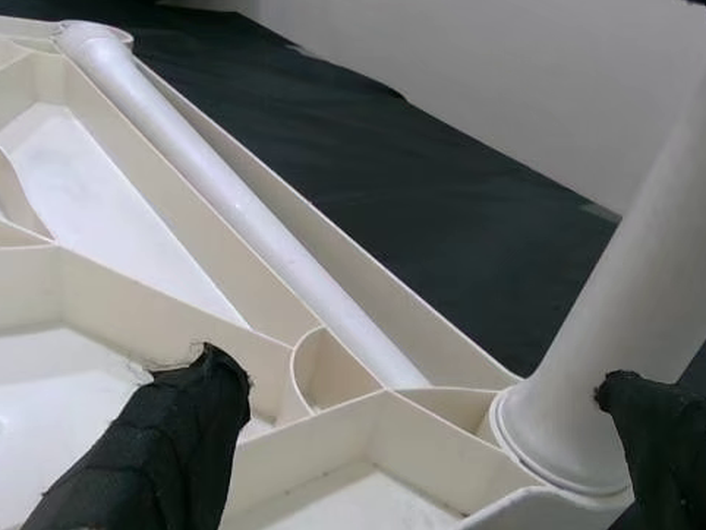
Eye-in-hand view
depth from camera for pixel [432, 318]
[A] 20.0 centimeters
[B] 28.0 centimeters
[B] 28.0 centimeters
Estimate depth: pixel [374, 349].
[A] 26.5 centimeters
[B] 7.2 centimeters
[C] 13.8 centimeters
[A] 26.5 centimeters
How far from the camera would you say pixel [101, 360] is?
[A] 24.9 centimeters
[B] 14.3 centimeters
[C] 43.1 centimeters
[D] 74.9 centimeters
[A] 24.9 centimeters
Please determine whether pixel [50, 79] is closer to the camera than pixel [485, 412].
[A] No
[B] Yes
[A] No
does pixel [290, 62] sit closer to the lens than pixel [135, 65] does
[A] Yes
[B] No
[B] No
